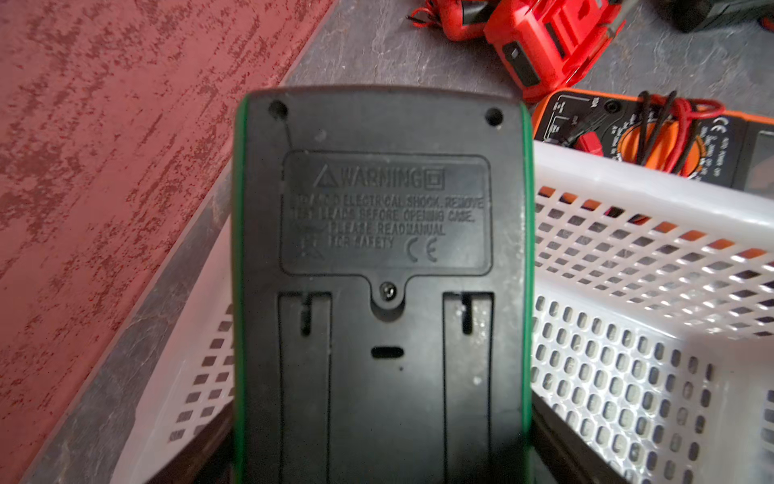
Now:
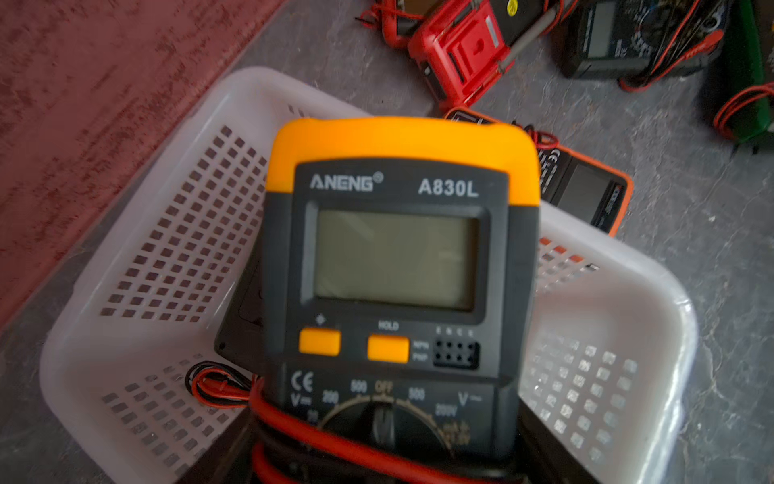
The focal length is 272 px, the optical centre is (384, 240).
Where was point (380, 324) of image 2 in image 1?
moved
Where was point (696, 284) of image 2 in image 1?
out of view
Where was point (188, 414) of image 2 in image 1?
out of view
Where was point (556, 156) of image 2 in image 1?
[724, 125]
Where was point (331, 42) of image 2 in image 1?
[378, 52]
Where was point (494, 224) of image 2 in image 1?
moved
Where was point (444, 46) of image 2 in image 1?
[540, 17]
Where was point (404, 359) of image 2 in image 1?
moved
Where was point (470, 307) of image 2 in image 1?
moved
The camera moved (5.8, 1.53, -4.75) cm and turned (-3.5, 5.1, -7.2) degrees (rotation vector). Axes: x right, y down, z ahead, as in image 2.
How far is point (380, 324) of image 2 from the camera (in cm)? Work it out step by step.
Same point in image 1: it moved, so can't triangulate
Depth ≈ 6.4 cm
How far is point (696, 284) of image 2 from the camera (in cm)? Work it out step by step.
Same point in image 1: out of view, so can't triangulate
Depth ≈ 24.4 cm
